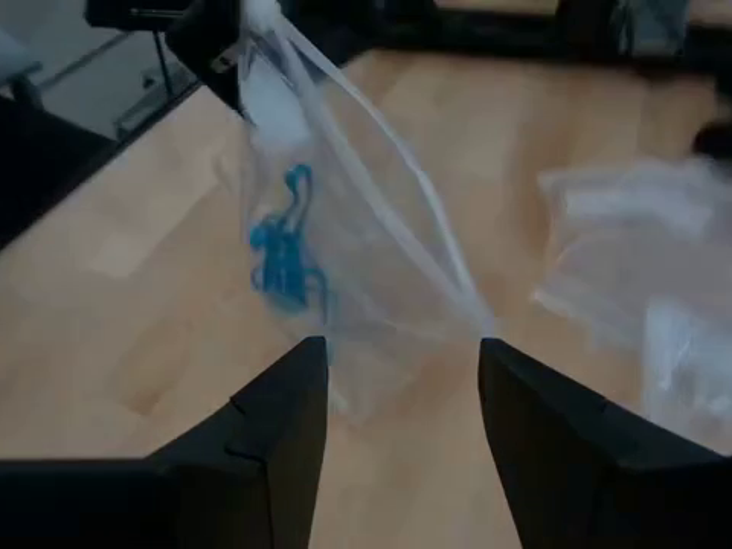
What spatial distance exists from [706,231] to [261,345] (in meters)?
0.285

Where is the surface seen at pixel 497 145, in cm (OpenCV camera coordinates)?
(10.5, -10.3, 40.1)

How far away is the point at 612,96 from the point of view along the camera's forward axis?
1.416ft

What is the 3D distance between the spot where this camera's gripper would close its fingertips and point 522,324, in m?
0.192

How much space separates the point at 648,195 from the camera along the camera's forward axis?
1.118 feet

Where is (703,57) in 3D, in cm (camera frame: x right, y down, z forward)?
(28.8, -18.5, 42.8)

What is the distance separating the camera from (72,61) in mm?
1408

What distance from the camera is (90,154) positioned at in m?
0.491

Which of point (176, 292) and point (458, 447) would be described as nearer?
point (458, 447)

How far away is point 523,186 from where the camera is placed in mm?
363

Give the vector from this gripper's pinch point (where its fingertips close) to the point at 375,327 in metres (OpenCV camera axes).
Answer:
(-0.002, 0.012, 0.180)

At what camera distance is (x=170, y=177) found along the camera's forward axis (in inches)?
16.53

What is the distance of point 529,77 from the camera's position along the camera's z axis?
0.469 m

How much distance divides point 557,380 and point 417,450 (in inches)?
6.73

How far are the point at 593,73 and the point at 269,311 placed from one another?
37.3 cm

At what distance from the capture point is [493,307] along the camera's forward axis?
0.960 ft

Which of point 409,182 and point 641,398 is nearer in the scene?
point 641,398

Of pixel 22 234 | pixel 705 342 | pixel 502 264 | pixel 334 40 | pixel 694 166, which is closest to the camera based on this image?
pixel 705 342

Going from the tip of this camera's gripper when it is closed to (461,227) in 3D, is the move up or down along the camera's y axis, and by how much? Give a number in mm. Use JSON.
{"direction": "up", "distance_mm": 51}

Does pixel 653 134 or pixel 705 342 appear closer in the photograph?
pixel 705 342

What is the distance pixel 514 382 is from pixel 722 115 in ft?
1.407

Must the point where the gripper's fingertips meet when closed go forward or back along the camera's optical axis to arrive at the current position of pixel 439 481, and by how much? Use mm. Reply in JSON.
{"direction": "forward", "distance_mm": 121}

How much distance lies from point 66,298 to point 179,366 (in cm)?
11.4

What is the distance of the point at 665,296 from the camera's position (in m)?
0.286

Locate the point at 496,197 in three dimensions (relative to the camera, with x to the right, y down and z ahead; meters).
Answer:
(0.093, -0.055, 0.358)

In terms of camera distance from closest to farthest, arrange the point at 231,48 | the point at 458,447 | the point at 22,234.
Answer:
the point at 458,447 → the point at 231,48 → the point at 22,234

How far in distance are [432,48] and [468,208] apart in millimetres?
251
